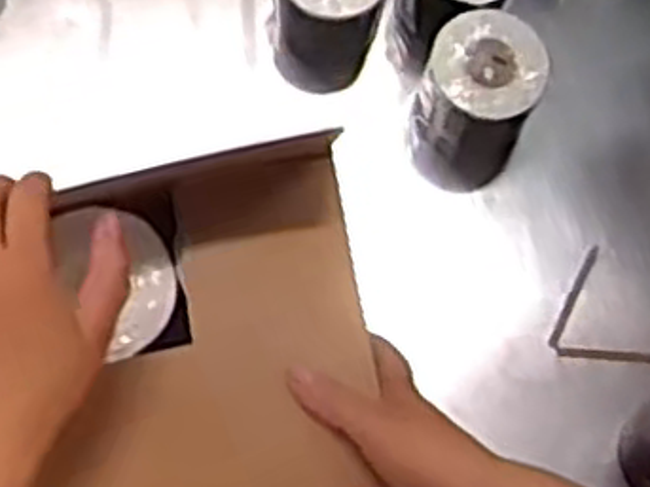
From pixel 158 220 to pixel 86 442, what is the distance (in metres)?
0.131

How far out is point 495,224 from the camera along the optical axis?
3.628ft

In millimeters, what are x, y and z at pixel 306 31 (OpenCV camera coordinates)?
(-17, -191, 1064)

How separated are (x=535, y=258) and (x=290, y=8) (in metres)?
0.318

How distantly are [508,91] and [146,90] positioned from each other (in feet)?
1.109

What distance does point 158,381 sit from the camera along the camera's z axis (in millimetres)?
666

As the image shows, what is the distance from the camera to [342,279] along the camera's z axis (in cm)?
68.5

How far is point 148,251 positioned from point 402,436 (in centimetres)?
17.9

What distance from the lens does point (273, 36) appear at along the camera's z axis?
1.114 metres

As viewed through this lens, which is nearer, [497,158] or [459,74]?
[459,74]

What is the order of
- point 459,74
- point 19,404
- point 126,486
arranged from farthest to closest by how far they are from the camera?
point 459,74 → point 126,486 → point 19,404

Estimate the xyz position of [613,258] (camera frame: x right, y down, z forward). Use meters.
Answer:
(0.253, 0.013, 1.064)

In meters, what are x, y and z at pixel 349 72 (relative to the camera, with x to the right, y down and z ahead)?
(0.023, -0.158, 1.097)

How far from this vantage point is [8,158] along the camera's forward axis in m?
1.073

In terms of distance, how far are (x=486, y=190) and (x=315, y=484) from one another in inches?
20.23

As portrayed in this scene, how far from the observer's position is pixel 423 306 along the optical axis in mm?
1162

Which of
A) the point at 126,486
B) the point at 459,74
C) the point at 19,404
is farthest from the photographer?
the point at 459,74

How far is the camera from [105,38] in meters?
1.067

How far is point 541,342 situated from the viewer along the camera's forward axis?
102.6 cm

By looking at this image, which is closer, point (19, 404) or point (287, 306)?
point (19, 404)

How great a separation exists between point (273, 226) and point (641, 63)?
60.1cm

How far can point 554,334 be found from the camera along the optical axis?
1017 mm

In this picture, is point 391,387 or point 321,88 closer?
point 391,387
